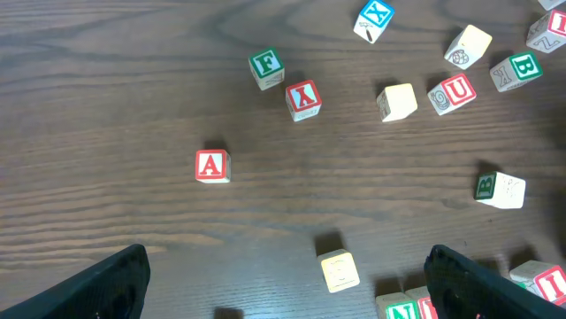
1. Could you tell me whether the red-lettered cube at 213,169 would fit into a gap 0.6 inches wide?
No
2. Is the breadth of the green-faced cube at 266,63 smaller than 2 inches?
Yes
